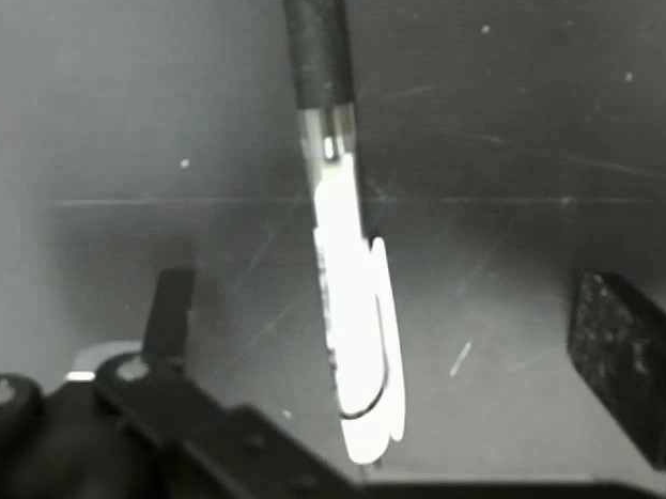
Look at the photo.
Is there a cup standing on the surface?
No, there is no cup in view.
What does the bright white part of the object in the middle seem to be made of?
Probably plastic
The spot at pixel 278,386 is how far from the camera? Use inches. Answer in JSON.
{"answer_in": 7.0}
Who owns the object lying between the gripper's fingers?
The photo can't show who owns it.
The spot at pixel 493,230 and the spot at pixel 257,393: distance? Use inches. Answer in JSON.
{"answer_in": 2.5}
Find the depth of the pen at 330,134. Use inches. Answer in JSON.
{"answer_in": 6.2}
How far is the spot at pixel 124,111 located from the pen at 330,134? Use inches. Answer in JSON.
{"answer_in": 1.7}
